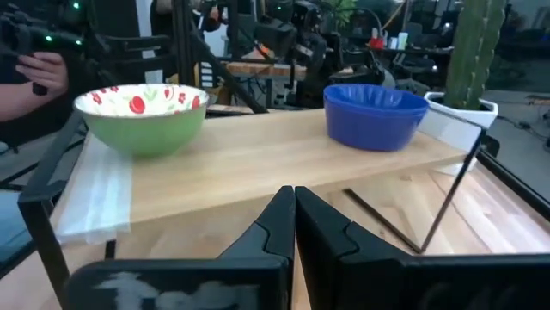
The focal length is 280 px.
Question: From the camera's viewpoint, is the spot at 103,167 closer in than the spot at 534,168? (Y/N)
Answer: Y.

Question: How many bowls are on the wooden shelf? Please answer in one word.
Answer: Two

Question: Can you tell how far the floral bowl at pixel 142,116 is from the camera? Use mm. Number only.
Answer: 220

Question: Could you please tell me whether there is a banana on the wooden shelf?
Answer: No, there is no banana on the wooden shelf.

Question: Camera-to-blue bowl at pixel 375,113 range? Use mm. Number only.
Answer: 285

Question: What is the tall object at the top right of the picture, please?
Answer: A green cactus

